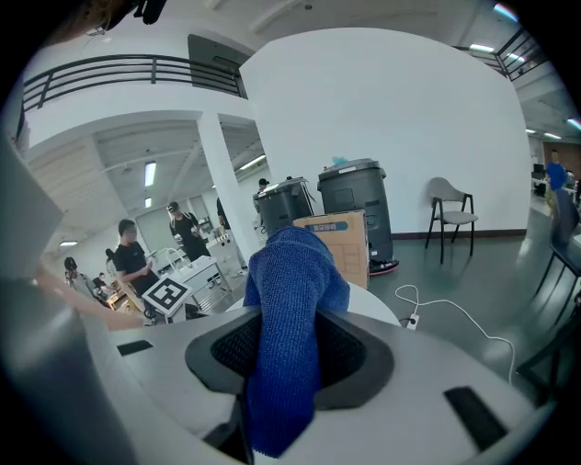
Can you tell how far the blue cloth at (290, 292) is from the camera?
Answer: 8.8 centimeters
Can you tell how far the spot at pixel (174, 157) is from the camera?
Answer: 231.7 centimeters
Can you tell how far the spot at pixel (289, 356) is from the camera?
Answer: 6.6 centimeters
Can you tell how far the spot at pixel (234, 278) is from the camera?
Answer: 207.5 centimeters
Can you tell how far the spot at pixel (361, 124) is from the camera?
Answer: 133.2 centimeters
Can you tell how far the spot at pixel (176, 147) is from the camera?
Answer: 204.8 centimeters
